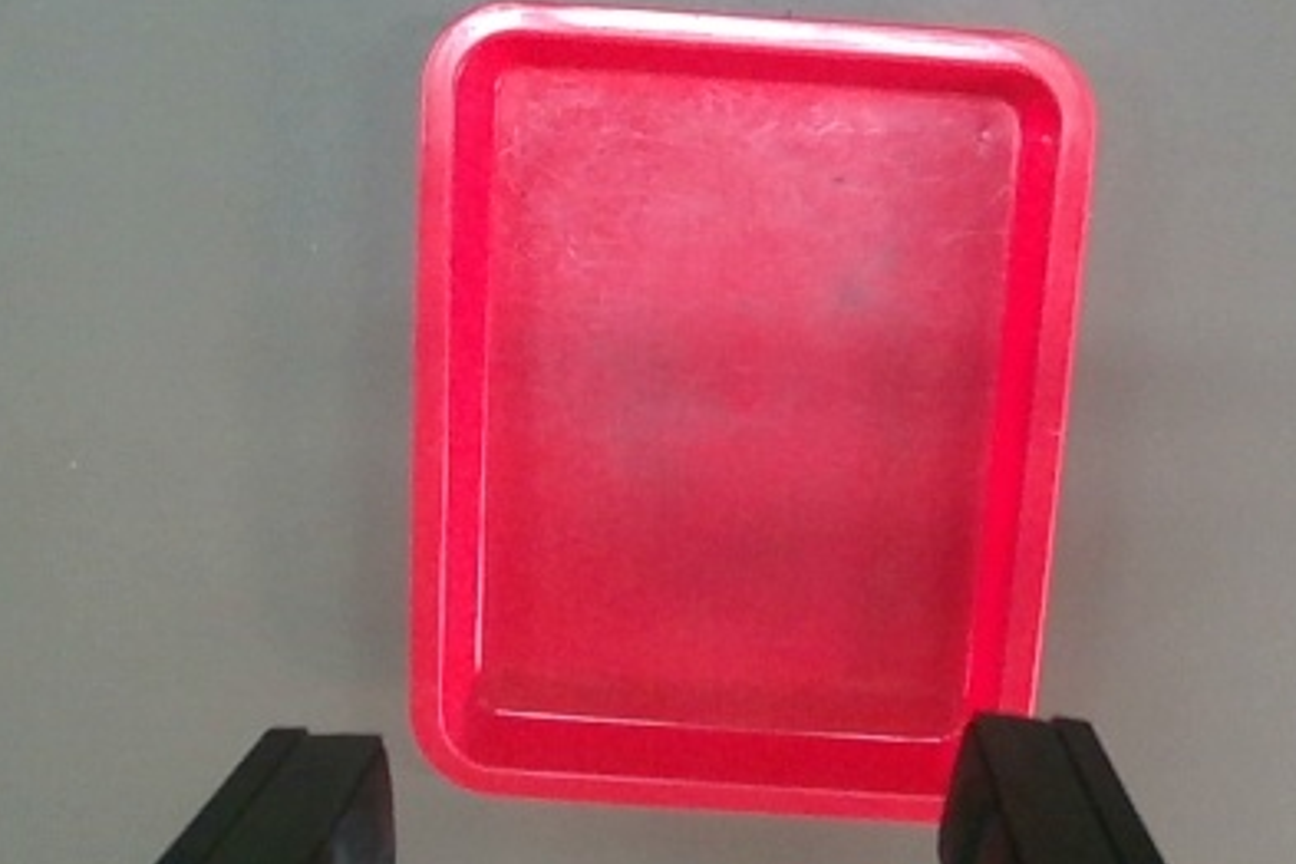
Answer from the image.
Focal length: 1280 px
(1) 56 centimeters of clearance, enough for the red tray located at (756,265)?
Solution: Yes
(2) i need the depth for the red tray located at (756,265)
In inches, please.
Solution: Around 21.1 inches
